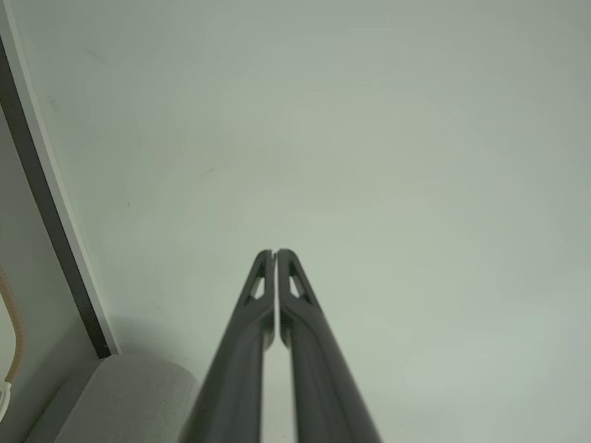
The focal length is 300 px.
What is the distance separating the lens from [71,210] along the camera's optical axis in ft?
1.927

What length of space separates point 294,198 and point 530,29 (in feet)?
1.561

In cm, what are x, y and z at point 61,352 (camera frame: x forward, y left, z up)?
(64.0, 56.1, -31.6)

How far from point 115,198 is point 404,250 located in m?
0.631

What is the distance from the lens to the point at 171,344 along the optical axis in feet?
2.564

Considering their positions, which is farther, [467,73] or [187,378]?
[187,378]

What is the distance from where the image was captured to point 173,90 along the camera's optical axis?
50.6 centimetres

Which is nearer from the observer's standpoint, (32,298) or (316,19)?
(316,19)

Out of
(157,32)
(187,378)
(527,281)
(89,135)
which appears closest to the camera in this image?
(157,32)

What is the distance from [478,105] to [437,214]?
214 millimetres

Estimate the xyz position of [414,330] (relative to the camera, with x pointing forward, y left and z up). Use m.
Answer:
(0.798, -0.310, -0.288)

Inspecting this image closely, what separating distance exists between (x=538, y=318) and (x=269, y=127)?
81.9cm

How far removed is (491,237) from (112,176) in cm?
80.6

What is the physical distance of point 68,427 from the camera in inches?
19.45

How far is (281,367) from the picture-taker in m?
0.737

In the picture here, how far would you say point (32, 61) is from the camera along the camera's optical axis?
1.523ft

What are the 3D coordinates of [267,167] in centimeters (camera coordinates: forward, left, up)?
(58.0, 5.5, 10.3)

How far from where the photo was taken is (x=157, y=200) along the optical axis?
0.594 m

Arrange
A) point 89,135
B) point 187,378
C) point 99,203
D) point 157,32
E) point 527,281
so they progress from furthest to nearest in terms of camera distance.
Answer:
point 527,281 → point 187,378 → point 99,203 → point 89,135 → point 157,32

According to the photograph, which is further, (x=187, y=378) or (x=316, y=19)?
(x=187, y=378)

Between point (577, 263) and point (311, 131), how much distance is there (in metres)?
0.683

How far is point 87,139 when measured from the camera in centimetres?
52.9

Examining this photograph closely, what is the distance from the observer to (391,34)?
49.8 centimetres
